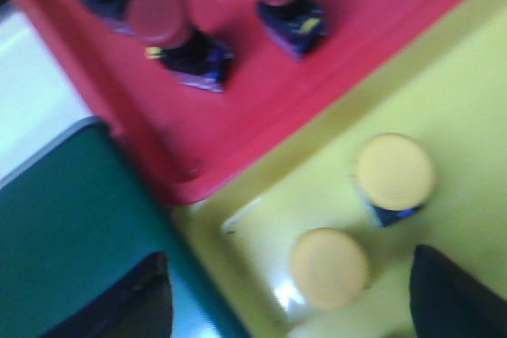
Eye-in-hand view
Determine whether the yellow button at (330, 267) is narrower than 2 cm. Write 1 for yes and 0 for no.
0
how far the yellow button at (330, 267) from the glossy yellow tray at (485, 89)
Roughly 0.167 m
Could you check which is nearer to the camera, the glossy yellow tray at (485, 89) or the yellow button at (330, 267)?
The yellow button
